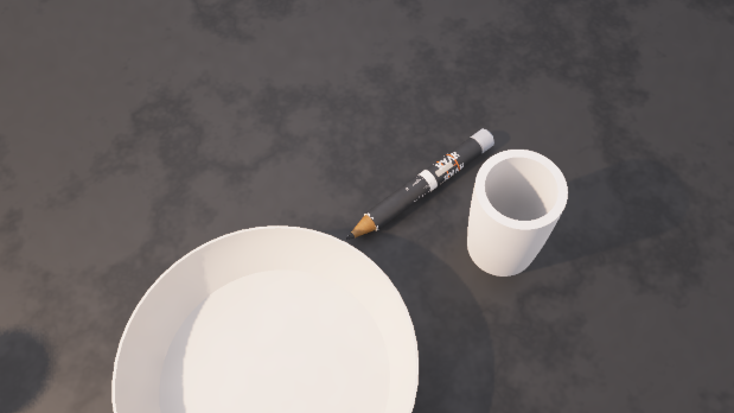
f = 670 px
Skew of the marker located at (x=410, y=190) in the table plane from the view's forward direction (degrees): 55
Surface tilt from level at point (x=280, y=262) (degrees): 57
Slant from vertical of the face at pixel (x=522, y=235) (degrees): 0
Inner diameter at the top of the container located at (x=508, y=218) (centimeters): 3
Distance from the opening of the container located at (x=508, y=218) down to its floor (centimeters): 6
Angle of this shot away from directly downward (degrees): 28
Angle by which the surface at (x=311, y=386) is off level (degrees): 0
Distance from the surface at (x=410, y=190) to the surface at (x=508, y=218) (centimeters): 8
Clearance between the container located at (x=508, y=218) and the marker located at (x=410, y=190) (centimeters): 3
